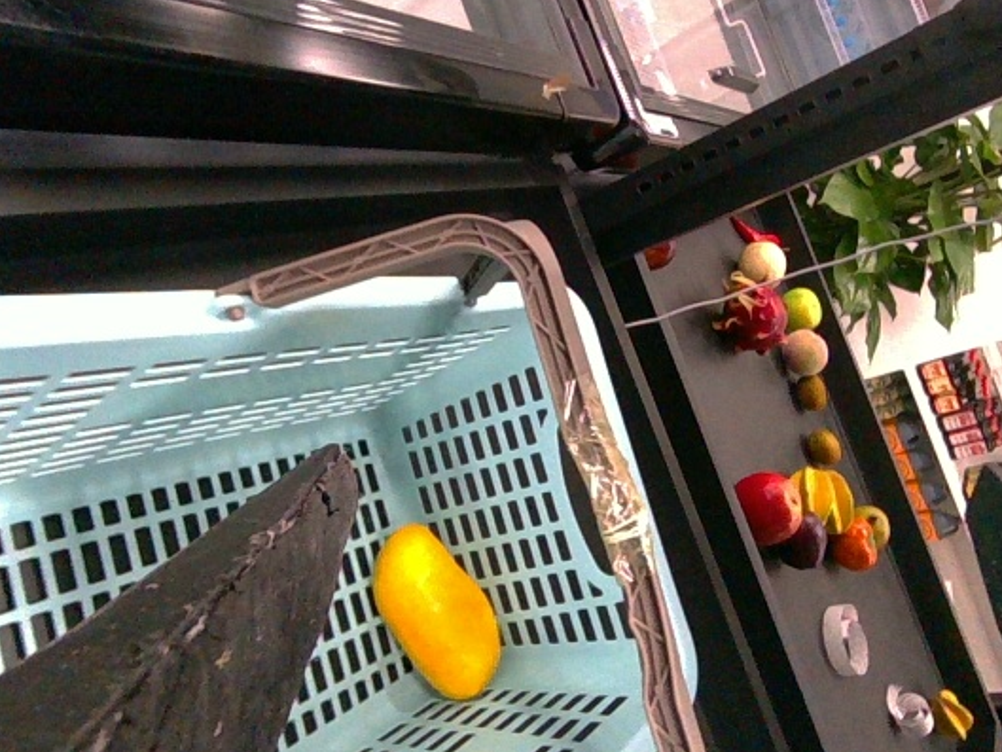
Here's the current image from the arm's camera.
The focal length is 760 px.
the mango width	2.6 in
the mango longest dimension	4.8 in
